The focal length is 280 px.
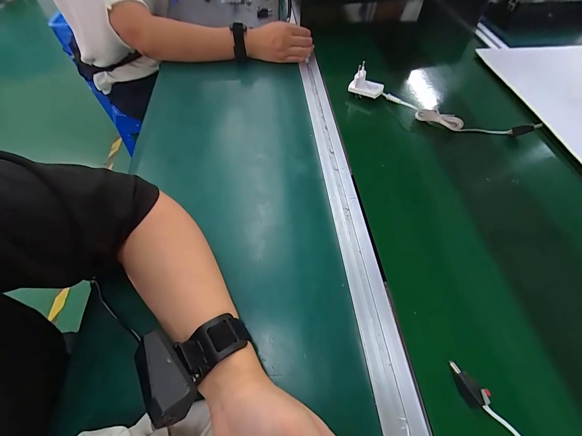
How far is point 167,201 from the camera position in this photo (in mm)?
309

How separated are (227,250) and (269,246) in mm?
56

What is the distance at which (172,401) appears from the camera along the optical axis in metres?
0.199

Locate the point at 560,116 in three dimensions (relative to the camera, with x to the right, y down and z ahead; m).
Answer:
(0.616, -0.232, 0.630)

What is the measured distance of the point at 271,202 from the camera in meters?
0.386

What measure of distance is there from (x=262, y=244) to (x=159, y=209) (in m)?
0.126

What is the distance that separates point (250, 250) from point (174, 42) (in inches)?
21.65

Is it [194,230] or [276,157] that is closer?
[194,230]

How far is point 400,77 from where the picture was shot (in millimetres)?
838

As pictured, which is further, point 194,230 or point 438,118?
point 438,118

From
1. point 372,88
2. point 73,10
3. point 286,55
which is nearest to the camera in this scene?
point 372,88

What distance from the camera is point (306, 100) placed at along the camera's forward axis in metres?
0.548

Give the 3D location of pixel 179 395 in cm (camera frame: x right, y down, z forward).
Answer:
(-8.2, 13.1, 20.3)

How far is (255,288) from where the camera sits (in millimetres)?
331

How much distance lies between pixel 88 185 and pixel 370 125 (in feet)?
1.605

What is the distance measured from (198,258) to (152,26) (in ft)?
1.947

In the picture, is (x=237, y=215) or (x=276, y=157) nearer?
(x=237, y=215)

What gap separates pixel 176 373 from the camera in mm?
215

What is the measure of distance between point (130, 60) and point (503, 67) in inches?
40.88

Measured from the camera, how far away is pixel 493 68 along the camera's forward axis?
64.5 centimetres

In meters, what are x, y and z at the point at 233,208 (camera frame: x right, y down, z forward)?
(-0.083, -0.013, 0.396)

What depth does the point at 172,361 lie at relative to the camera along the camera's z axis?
22.1cm

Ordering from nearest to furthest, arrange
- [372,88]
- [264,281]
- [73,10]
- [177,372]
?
[177,372]
[264,281]
[372,88]
[73,10]
